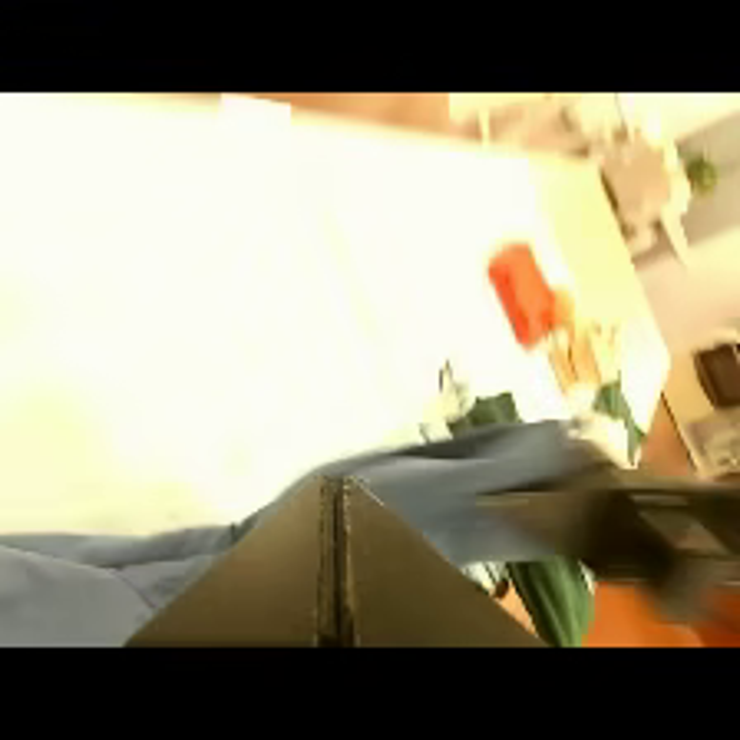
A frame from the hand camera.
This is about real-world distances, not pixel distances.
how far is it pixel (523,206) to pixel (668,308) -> approximately 3.67 m
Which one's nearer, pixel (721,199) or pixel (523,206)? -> pixel (523,206)
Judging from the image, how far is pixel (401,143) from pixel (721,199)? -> approximately 4.09 m
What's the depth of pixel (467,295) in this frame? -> approximately 1.25 m
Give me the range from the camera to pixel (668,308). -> approximately 5.01 m
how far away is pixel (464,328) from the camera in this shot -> approximately 1.19 m
